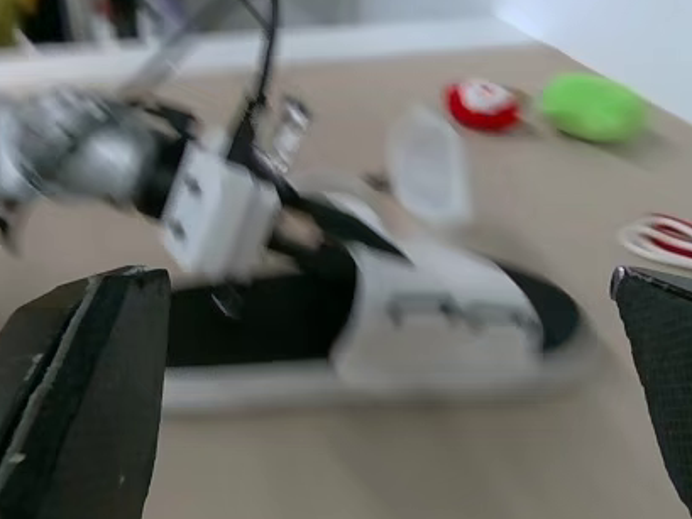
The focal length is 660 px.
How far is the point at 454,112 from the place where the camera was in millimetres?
618

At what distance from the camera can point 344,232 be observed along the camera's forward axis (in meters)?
0.34

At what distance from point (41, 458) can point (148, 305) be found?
3.4 cm

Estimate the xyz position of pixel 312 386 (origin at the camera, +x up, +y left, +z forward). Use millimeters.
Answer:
(-62, 17, 331)

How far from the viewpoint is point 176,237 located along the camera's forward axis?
0.938 ft

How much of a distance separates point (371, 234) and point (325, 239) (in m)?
0.02

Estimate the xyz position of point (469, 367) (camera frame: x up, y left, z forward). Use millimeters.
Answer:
(-54, -62, 341)

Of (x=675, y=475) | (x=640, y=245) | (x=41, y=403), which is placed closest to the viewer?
(x=41, y=403)

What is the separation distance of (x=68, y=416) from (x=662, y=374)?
0.07m

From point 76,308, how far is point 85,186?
0.891ft

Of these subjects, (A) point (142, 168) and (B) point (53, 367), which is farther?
(A) point (142, 168)

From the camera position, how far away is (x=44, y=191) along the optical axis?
327mm

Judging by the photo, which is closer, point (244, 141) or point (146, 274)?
point (146, 274)

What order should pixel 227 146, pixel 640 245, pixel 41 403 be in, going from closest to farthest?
pixel 41 403
pixel 227 146
pixel 640 245

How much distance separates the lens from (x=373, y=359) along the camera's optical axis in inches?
13.00

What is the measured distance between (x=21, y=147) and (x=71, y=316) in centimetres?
28.4

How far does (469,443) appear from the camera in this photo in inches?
12.30

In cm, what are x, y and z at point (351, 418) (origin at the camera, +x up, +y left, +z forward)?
(-7.5, -0.2, 32.0)

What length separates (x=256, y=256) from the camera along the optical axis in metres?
0.28

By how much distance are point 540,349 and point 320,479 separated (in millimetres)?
134

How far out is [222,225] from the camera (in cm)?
27.1

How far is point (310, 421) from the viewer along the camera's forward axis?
0.32 m

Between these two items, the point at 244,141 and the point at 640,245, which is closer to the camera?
the point at 244,141
